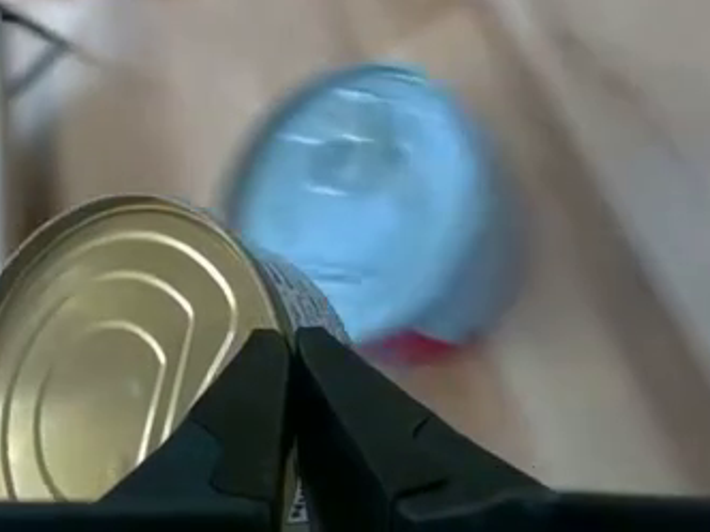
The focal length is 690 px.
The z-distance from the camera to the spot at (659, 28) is 0.198 metres.
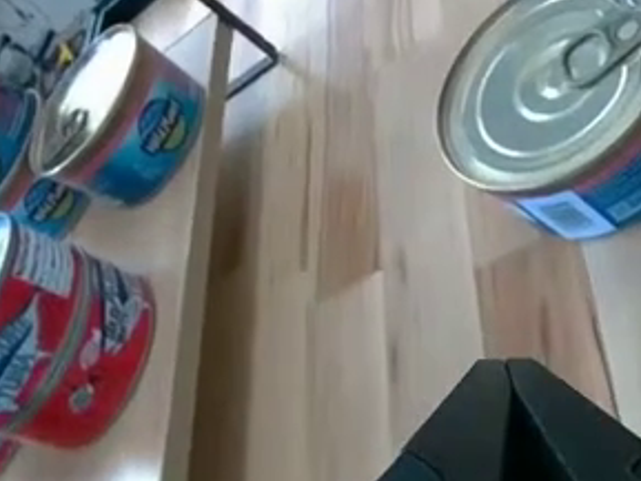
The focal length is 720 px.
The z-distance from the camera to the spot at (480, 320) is 0.255 metres.
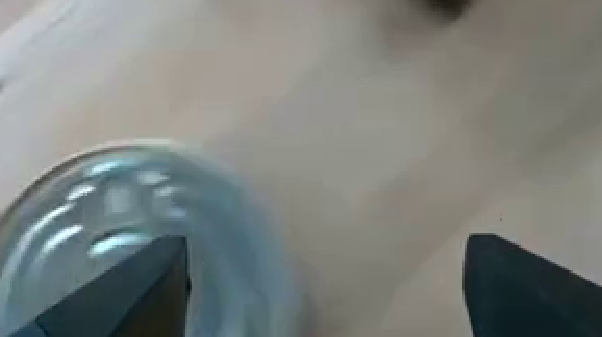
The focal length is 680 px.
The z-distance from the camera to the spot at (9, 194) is 0.223 metres.
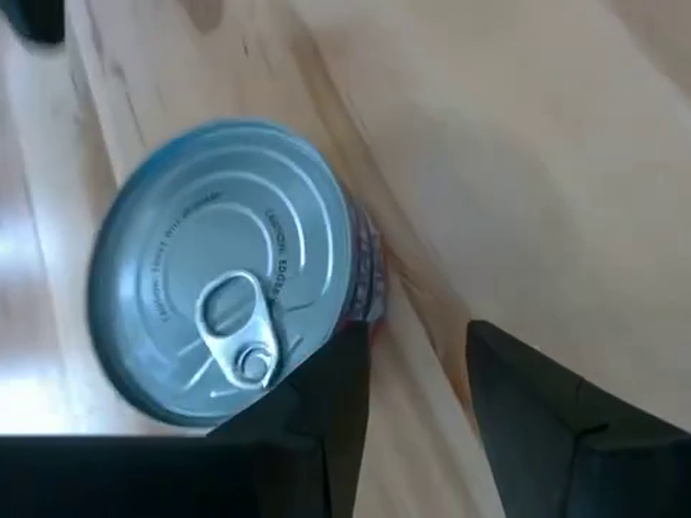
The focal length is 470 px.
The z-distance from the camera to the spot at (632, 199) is 0.121 metres.
